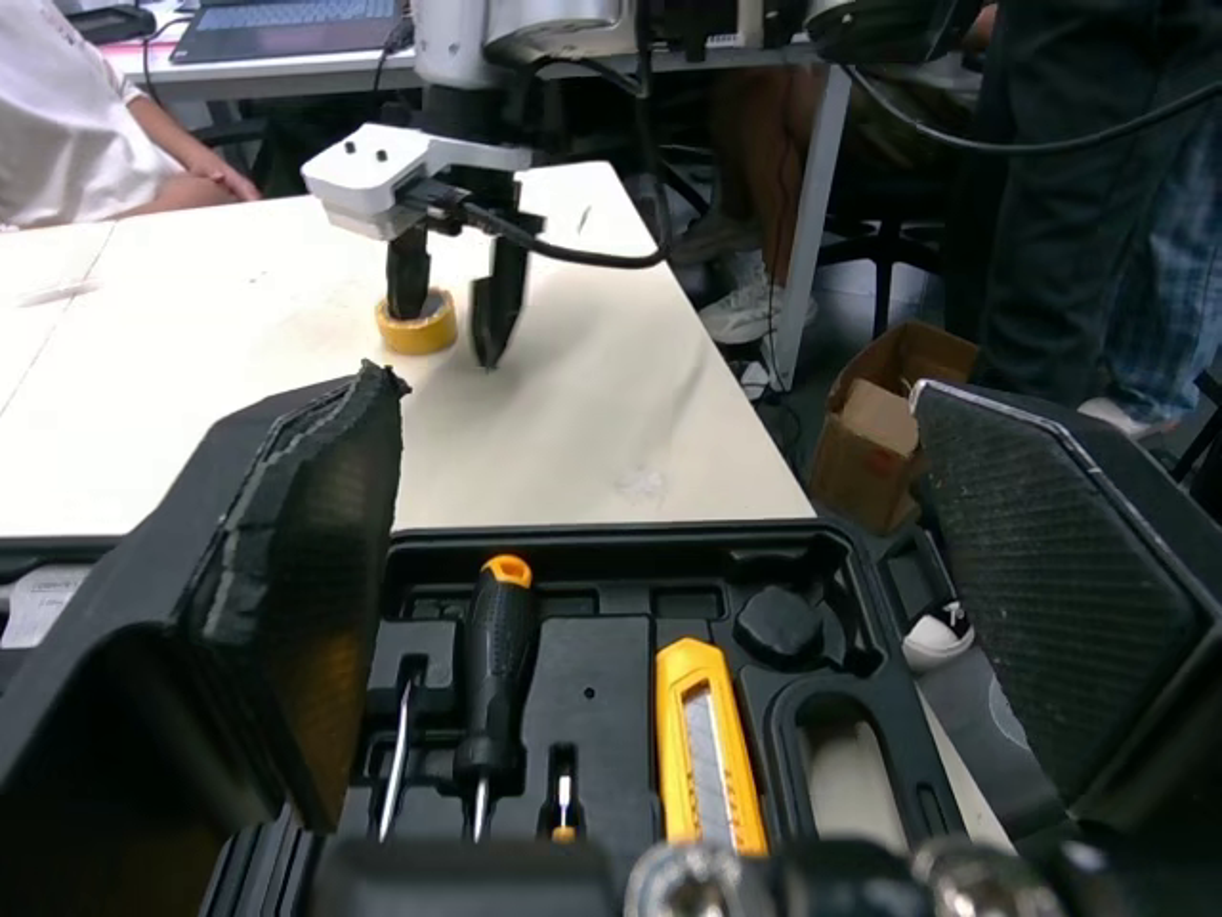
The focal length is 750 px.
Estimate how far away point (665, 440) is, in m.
0.41
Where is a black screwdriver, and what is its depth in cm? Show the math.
Pixel: (503, 621)
Edge pixels: (467, 695), (524, 699)
Size in the image = √((524 - 467)² + (699 - 695)²) = 57 px
Physical size ≈ 2.0 cm
Distance from the camera = focal length · physical size / size in the image = 750 · 2.0 / 57 = 26.3 cm
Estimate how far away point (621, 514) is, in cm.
36.5
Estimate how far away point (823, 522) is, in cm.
29.6
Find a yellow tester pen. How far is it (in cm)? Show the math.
Pixel: (711, 801)
Edge pixels: (659, 759), (743, 743)
Size in the image = √((743 - 659)² + (759 - 743)²) = 86 px
Physical size ≈ 2.8 cm
Distance from the camera = focal length · physical size / size in the image = 750 · 2.8 / 86 = 24.4 cm
